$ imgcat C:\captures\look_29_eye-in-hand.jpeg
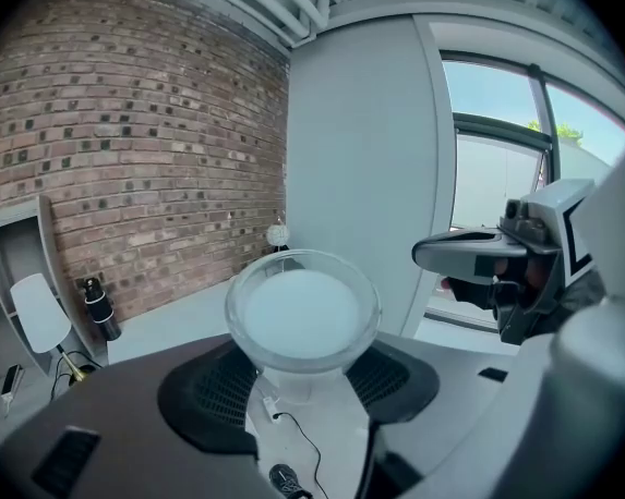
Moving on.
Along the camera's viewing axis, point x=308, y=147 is 109 centimetres out.
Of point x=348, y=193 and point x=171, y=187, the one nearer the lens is point x=171, y=187.
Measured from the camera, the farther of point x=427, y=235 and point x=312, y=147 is point x=312, y=147.
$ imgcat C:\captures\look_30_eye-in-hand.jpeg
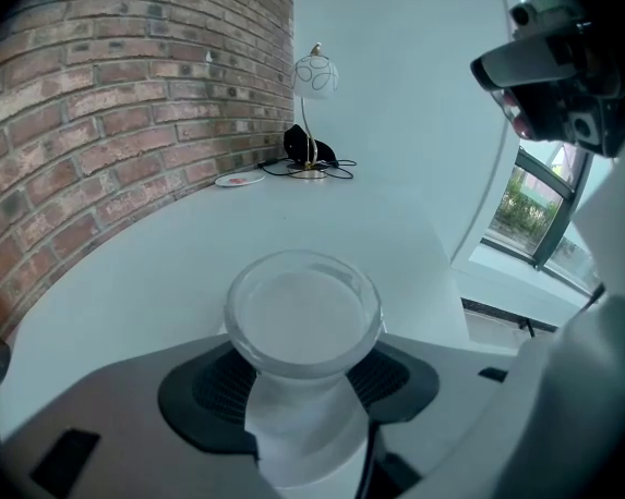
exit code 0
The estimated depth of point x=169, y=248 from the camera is 20 centimetres.
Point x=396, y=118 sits 58 centimetres from the camera.
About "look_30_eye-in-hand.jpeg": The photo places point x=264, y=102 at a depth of 51 centimetres.
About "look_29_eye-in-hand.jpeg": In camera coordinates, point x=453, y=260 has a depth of 12 centimetres.
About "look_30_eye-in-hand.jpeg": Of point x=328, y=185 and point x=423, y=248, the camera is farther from point x=328, y=185.
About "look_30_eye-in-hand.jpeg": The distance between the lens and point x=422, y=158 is 63 centimetres.
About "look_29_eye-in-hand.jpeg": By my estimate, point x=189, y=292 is 72 centimetres from the camera.
